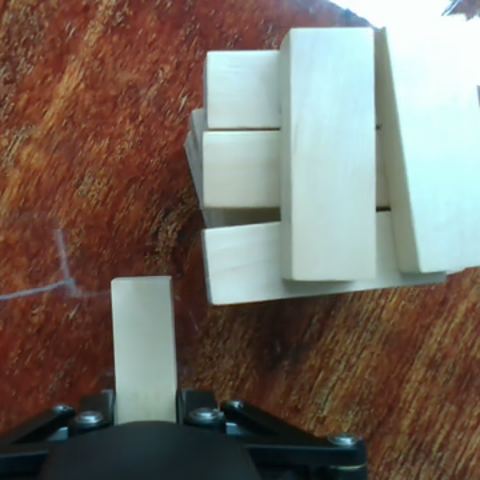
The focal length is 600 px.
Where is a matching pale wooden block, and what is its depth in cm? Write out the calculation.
Location: (327, 71)
Edges: (327, 28), (327, 280)
Size in pixels = 280 - 28 = 252 px
Actual size ≈ 7.5 cm
Distance = focal length * actual size / size in pixels = 600 * 7.5 / 252 = 17.9 cm
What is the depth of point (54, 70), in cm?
28.1
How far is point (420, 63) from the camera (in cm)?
18.0
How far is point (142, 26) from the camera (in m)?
0.283
